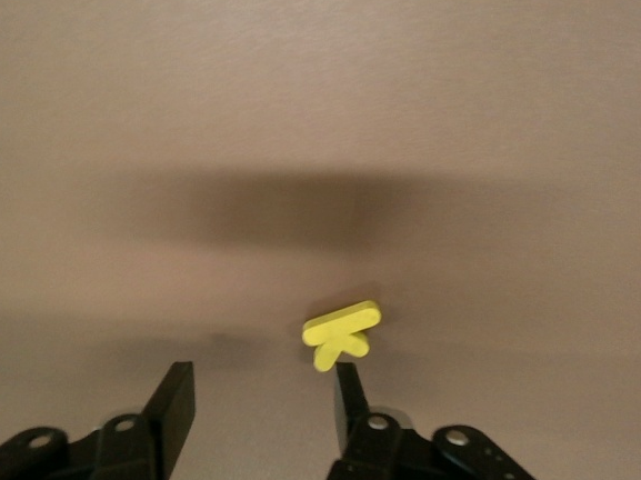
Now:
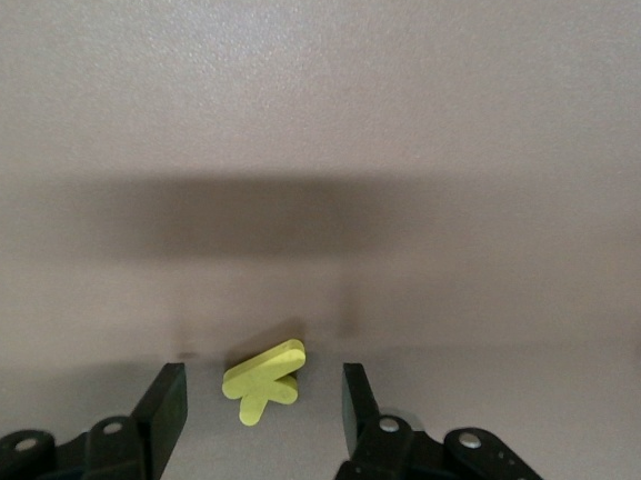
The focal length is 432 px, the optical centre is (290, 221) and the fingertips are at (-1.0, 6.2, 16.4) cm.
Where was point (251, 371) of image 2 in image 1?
[329, 323]
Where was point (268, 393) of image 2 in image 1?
[342, 345]
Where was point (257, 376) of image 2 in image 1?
[334, 328]
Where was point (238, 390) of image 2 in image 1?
[316, 338]
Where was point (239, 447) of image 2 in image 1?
[311, 389]
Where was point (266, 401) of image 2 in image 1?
[339, 352]
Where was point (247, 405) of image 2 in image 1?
[322, 352]
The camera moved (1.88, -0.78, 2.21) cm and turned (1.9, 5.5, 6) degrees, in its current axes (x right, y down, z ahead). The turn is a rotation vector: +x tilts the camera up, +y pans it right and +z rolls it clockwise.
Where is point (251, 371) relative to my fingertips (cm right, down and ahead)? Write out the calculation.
Same point in image 1: (329, 323)
Lens distortion: small
Corrected for the turn = (329, 323) rotated by (-1.9, -5.5, -6) degrees = (299, 335)
Shift in x = 299 - 251 = 48 px
Pixels from centre = 299 - 290 = 9 px
Depth = (focal length * move right - pixels from centre * move ahead) / shift = (432 * 1.88 - 9 * 2.21) / 48 = (812.16 - 19.89) / 48 = 792.27 / 48 = 16.5 cm
Right of the camera = (x - centre x) * depth / focal length = (251 - 290) * 16.5 / 432 = -1.5 cm
Down from the camera = (y - centre y) * depth / focal length = (371 - 221) * 16.5 / 432 = 5.7 cm
From the fingertips = (right, down, depth) - fingertips = (-1.5, 5.7, 16.5) - (-1.0, 6.2, 16.4) = (-0.5, -0.5, 0.1) cm
Would the fingertips close on that exact spot? yes
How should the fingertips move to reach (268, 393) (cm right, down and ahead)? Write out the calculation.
Same point in image 1: (342, 345)
Lens distortion: small
Corrected for the turn = (342, 345) rotated by (-1.9, -5.5, -6) degrees = (314, 356)
Shift in x = 314 - 268 = 46 px
Pixels from centre = 314 - 290 = 24 px
Depth = (focal length * move right - pixels from centre * move ahead) / shift = (432 * 1.88 - 24 * 2.21) / 46 = (812.16 - 53.04) / 46 = 759.12 / 46 = 16.5 cm
Right of the camera = (x - centre x) * depth / focal length = (268 - 290) * 16.5 / 432 = -0.8 cm
Down from the camera = (y - centre y) * depth / focal length = (393 - 221) * 16.5 / 432 = 6.6 cm
From the fingertips = (right, down, depth) - fingertips = (-0.8, 6.6, 16.5) - (-1.0, 6.2, 16.4) = (0.2, 0.4, 0.1) cm
Would the fingertips close on that exact spot? yes
